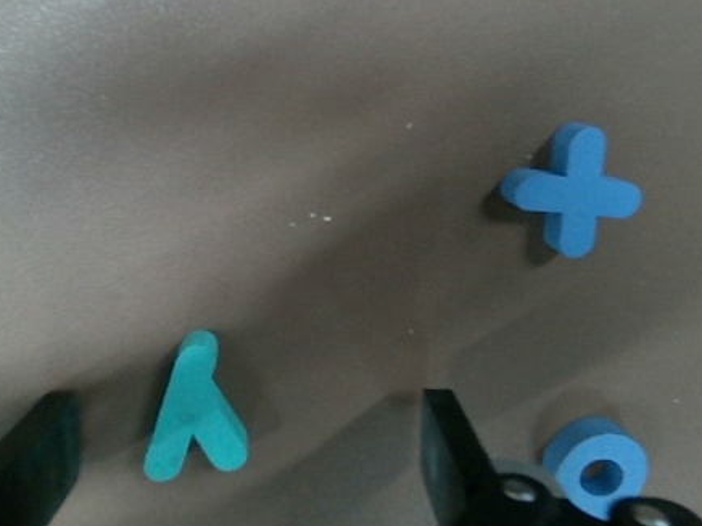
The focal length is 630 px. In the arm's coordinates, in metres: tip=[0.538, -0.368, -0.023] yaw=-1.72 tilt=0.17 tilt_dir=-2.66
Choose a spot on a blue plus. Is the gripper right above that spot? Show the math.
Blue plus: pixel (577, 195)
Spot straight below the gripper: (250, 406)
Error right in the picture ≈ 0.074 m
Error up in the picture ≈ 0.059 m
Picture right, in the arm's axes = (cos(yaw), sin(yaw)) = (cos(-1.72), sin(-1.72)) = (-0.149, -0.989)
Picture up, in the arm's axes = (-sin(yaw), cos(yaw)) = (0.989, -0.149)
Move = error right × picture right + error up × picture up = 0.074 × (-0.149, -0.989) + 0.059 × (0.989, -0.149) = (0.047, -0.082) m
New position = tip + move = (0.538, -0.368) + (0.047, -0.082) = (0.585, -0.450) m
Length of the move = √(0.047² + (-0.082)²) = 0.095 m
Lined up (within 0.02 m)? 0.095 ≥ 0.02, so no
